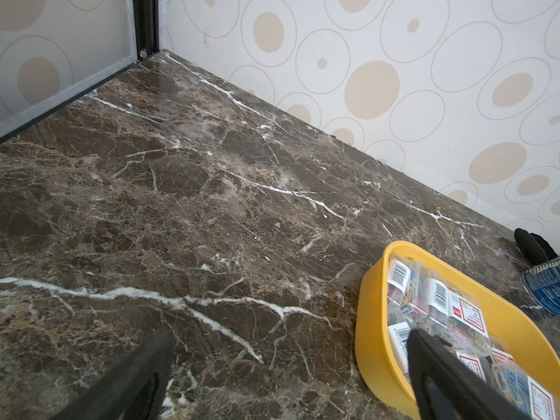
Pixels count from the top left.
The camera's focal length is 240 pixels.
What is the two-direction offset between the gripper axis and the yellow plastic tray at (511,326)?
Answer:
29.1 cm right, 17.6 cm down
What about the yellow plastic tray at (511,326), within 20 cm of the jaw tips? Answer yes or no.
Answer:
No
